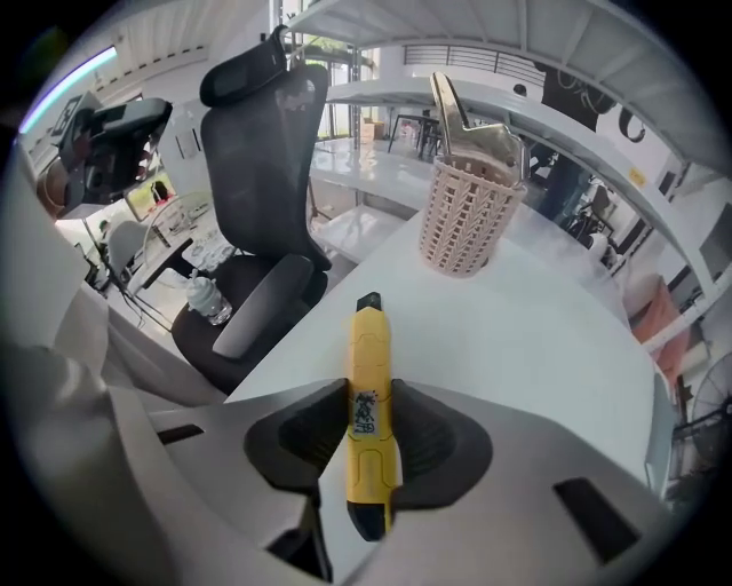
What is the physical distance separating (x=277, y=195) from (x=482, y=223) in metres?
0.49

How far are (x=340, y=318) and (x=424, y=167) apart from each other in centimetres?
118.4

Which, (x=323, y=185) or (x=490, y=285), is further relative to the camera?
(x=323, y=185)

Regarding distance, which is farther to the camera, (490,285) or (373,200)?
(373,200)

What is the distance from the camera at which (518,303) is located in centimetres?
16.3

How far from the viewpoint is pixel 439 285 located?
6.81 inches

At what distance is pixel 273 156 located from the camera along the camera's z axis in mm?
333

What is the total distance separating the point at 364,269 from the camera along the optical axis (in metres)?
0.18

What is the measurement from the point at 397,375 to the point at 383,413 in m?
0.03

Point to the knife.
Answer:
[368, 389]

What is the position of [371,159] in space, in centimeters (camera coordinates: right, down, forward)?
(0.4, -89.1, 95.9)

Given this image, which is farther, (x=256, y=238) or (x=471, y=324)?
(x=256, y=238)

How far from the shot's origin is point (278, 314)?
278 mm

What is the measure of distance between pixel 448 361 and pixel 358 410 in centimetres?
8.2

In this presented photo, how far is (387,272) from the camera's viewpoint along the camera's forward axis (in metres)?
0.18

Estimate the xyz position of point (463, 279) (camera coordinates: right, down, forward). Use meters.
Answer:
(0.104, -0.018, 0.179)

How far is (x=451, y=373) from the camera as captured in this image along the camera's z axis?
124 mm

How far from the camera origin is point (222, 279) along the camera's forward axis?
0.53 metres
